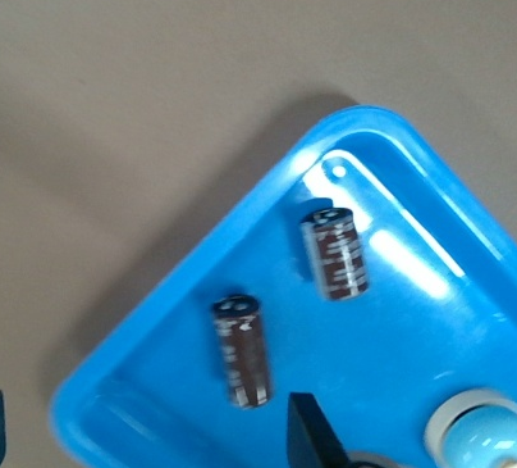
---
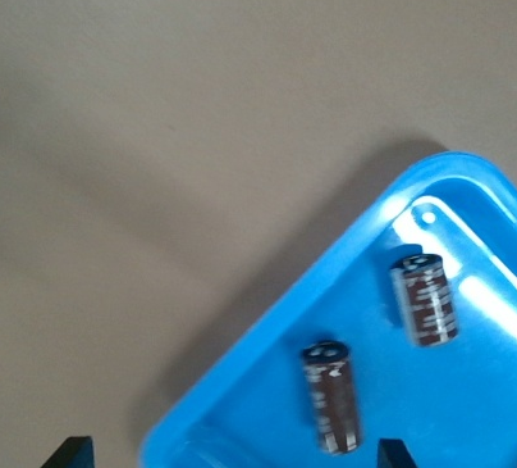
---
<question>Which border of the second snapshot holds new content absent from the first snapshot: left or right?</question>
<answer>left</answer>
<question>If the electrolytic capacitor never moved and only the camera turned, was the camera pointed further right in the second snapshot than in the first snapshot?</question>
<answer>no</answer>
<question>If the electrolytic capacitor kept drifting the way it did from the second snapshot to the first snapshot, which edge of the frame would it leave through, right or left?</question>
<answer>left</answer>
